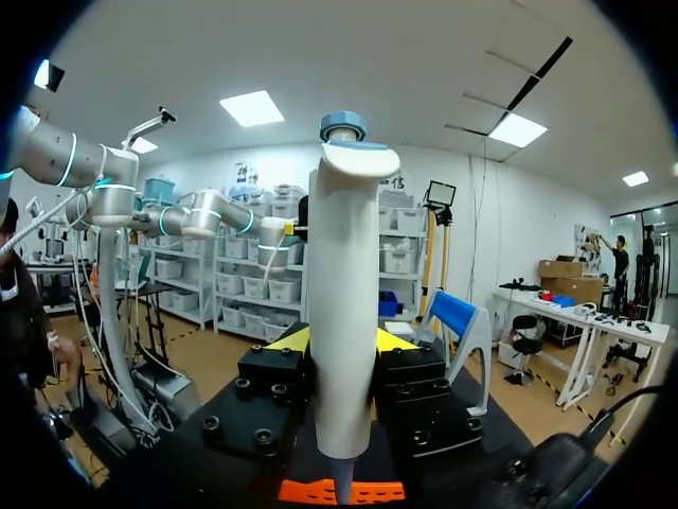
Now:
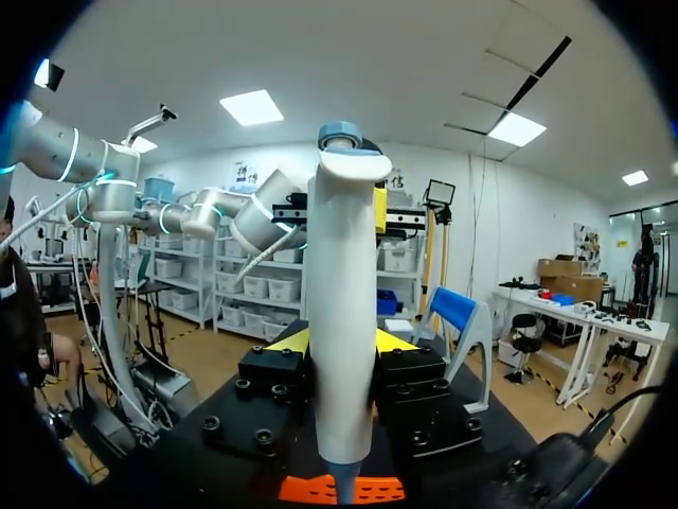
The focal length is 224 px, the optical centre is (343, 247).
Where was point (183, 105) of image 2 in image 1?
[183, 105]
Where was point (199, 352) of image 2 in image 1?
[200, 353]
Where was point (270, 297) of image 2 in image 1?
[271, 298]
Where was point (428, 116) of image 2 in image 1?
[429, 117]
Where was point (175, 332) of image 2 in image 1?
[175, 333]
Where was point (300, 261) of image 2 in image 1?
[300, 262]
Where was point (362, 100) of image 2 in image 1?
[363, 101]
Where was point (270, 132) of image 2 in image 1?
[271, 132]
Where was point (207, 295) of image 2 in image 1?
[207, 296]
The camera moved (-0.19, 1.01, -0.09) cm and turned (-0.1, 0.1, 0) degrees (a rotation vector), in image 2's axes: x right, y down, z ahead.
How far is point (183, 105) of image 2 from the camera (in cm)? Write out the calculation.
In image 1: (183, 105)
Lens distortion: too large to triangulate
Estimated depth ≈ 167.4 cm
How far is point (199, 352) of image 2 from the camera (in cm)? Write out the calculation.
In image 1: (200, 353)
Lens distortion: too large to triangulate
Estimated depth ≈ 172.6 cm
